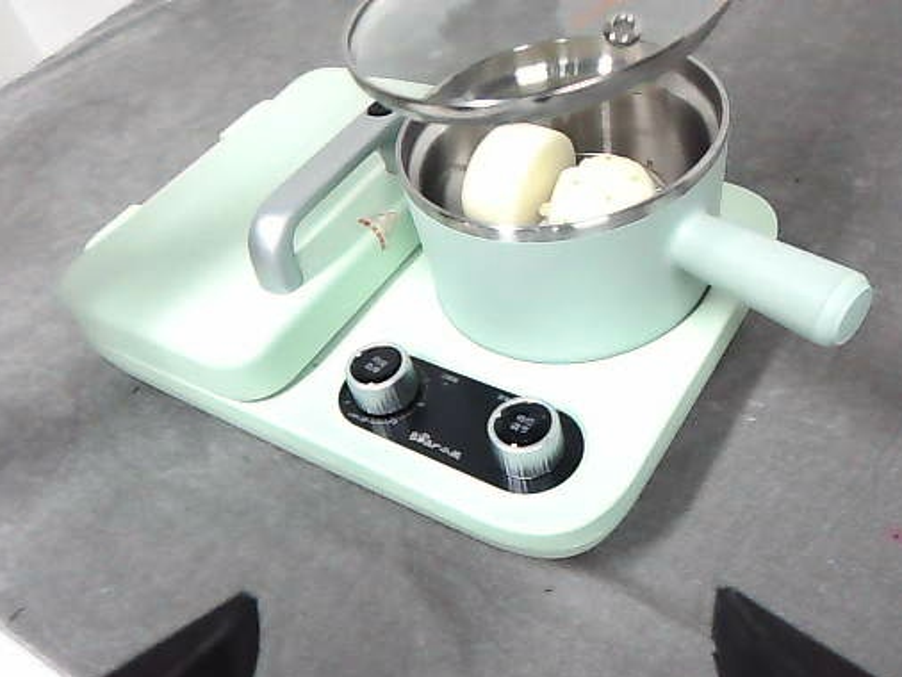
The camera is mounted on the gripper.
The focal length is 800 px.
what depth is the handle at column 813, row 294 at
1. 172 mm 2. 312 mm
2. 312 mm

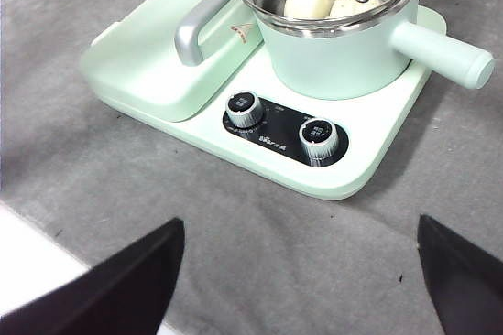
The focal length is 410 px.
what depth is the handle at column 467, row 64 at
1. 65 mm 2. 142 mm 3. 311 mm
3. 311 mm

